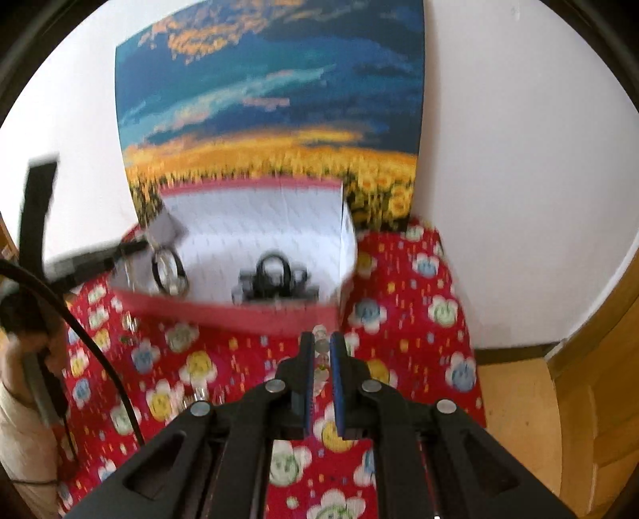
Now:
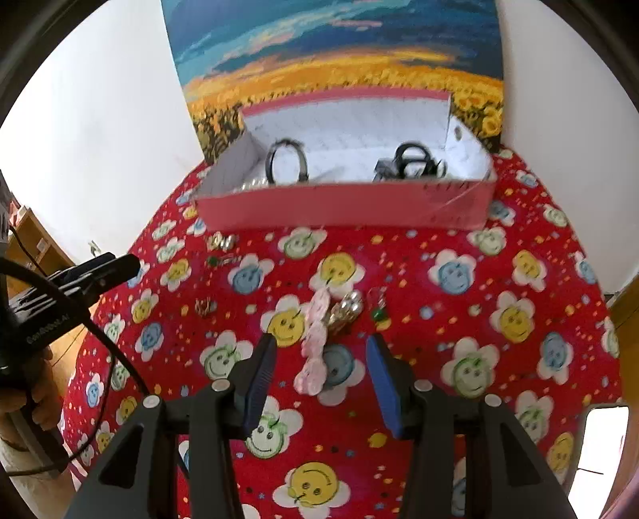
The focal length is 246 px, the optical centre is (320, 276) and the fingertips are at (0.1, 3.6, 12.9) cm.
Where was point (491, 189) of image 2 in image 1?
[338, 305]
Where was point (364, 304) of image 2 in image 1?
[210, 398]
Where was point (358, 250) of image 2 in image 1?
[217, 351]
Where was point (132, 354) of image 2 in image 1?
[71, 400]
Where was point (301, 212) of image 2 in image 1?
[179, 313]
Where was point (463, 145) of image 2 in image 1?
[348, 239]
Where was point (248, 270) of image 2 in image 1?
[143, 353]
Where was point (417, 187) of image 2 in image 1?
[257, 312]
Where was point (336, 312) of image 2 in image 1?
[187, 403]
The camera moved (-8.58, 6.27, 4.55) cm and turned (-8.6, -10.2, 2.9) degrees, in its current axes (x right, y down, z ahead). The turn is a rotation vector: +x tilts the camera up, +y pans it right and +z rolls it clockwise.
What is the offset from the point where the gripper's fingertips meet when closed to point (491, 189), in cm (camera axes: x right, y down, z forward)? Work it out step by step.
Same point in image 1: (338, 305)
Lens distortion: too large to triangulate
Depth ≈ 14.6 cm
Right of the camera ≈ 13.2 cm
Down from the camera ≈ -6.7 cm
Offset = (right, down, depth) − fingertips = (13.2, -6.7, 14.6) − (0.1, 3.6, 12.9) = (13.1, -10.3, 1.7) cm
Between the fingers? no
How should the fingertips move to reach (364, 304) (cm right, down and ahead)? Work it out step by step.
Same point in image 1: (210, 398)
Lens distortion: too large to triangulate
Depth ≈ 16.2 cm
Right of the camera = (x − centre x) × depth / focal length = (364 − 320) × 16.2 / 246 = 2.9 cm
Down from the camera = (y − centre y) × depth / focal length = (304 − 276) × 16.2 / 246 = 1.8 cm
Offset = (right, down, depth) − fingertips = (2.9, 1.8, 16.2) − (0.1, 3.6, 12.9) = (2.8, -1.8, 3.3) cm
Between the fingers? no
